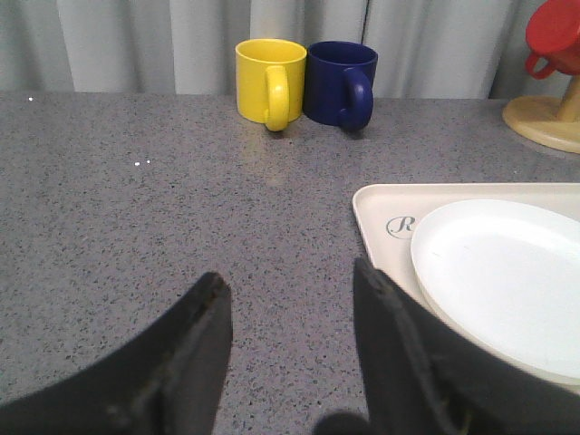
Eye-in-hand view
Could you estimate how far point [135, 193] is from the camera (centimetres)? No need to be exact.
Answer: 43 cm
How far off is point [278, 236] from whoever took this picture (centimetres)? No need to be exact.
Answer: 39 cm
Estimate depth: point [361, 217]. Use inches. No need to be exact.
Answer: 16 in
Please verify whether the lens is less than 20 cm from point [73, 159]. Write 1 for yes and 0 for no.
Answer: 0
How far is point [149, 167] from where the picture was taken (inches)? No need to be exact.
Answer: 19 in
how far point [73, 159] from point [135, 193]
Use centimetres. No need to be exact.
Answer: 10 cm
